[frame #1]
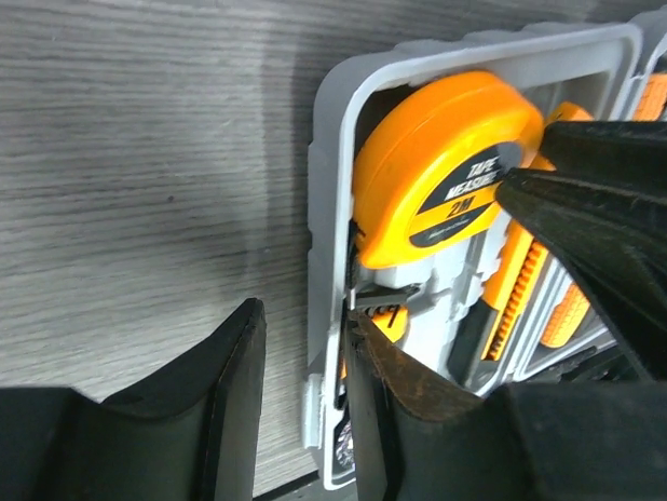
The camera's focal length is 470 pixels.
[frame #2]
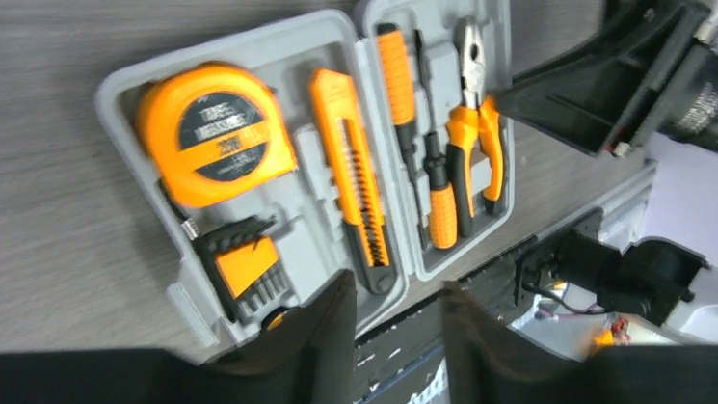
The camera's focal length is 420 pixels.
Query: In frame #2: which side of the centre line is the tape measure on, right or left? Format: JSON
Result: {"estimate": "left"}
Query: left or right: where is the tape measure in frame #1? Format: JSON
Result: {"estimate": "right"}
